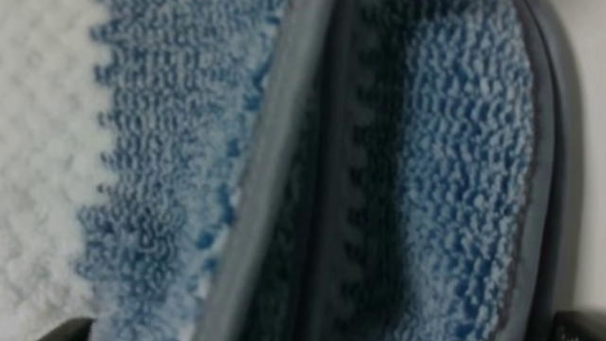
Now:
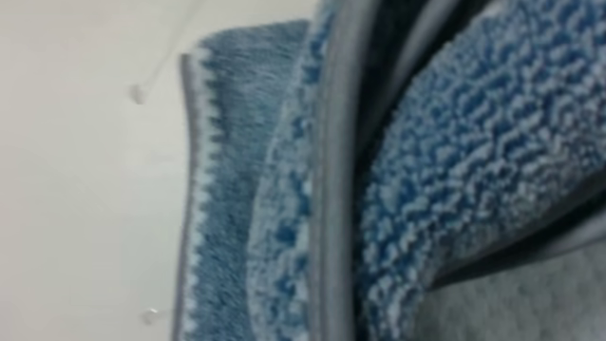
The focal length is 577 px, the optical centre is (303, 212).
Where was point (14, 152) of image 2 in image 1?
out of view
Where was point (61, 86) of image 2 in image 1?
out of view
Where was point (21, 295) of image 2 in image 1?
out of view
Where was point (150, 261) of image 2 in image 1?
out of view
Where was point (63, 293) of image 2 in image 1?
out of view
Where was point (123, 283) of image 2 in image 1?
out of view
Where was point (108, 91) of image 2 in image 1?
out of view
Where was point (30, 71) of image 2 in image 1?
out of view
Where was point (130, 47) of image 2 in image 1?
out of view
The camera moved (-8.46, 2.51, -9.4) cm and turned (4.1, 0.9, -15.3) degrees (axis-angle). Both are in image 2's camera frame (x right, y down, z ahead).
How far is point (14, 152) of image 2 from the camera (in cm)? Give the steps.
Same point in image 1: out of view, so can't triangulate
Estimated depth ≈ 27.5 cm
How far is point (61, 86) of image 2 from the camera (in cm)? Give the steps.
Same point in image 1: out of view, so can't triangulate
Estimated depth ≈ 27.2 cm
